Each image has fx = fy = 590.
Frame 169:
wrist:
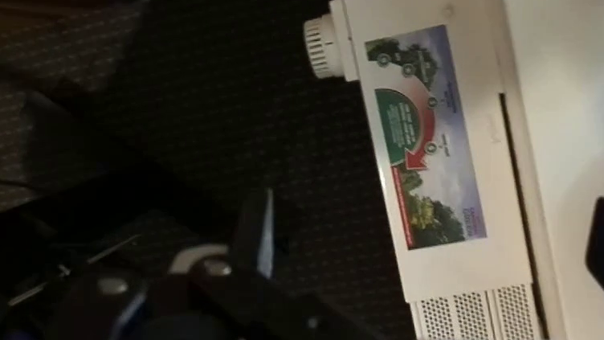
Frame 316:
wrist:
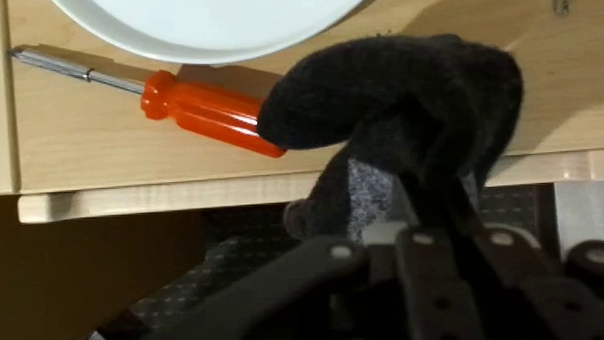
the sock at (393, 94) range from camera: 15 cm
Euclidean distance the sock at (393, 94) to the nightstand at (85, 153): 26 cm
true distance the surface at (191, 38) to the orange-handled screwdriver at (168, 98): 4 cm
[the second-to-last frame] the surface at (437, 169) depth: 55 cm
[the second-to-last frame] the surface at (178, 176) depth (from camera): 127 cm
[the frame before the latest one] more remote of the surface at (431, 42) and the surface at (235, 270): the surface at (431, 42)
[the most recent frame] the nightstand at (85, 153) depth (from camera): 36 cm
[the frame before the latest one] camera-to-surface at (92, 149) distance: 129 cm
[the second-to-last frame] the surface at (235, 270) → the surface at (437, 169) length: 45 cm
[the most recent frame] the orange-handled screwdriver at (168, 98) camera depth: 32 cm
